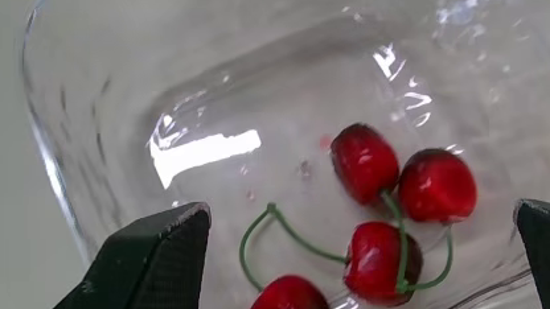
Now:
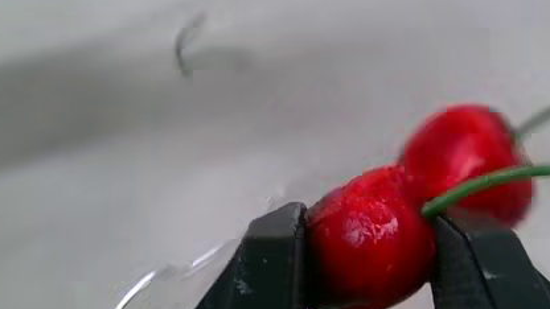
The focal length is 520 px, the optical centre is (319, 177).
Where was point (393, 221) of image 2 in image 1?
moved
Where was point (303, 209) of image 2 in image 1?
on the gripper
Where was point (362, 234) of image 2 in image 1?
moved
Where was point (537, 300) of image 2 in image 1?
on the gripper
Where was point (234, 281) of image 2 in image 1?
on the gripper
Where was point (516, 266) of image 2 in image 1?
on the gripper
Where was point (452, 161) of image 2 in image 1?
moved
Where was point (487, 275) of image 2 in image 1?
on the gripper
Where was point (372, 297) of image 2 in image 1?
on the gripper
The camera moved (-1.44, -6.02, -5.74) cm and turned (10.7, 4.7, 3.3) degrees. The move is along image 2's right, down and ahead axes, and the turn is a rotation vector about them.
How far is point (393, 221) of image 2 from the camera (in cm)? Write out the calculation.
Match in image 1: it moved, so can't triangulate
Depth: about 8.4 cm
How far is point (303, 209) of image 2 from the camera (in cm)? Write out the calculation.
Match in image 1: it moves with the camera, so can't triangulate
Depth: about 9.7 cm
